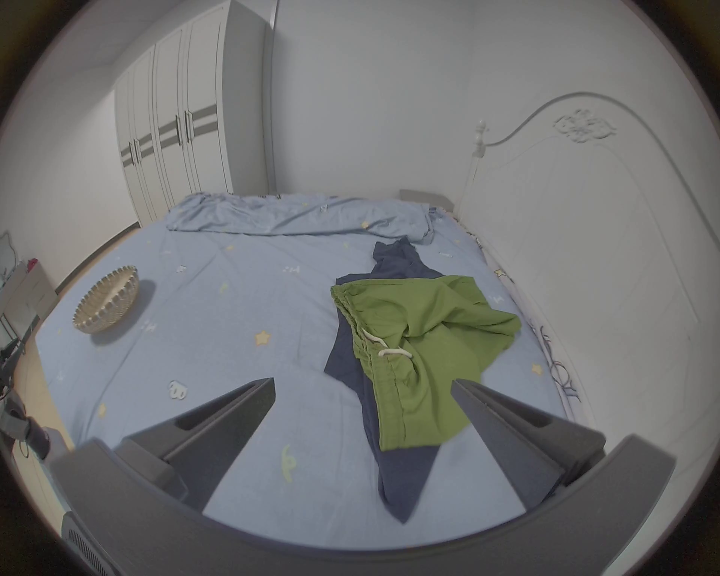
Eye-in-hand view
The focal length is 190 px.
<question>I'm wondering how far point (473, 214) is from point (215, 231). I need it in millimeters.</question>
<answer>approximately 1229 mm</answer>
<question>I'm wondering how far point (205, 426) is from point (320, 202). I need it in millimeters.</question>
<answer>approximately 884 mm</answer>
<question>I'm wondering how far point (248, 173) is from point (216, 294). I need it in millimeters.</question>
<answer>approximately 1310 mm</answer>
<question>Tell me whether point (216, 294) is closer to the camera than point (435, 393). True or false?</question>
<answer>false</answer>
<question>Depth reading at point (215, 231) in millimeters?</question>
<answer>approximately 709 mm</answer>
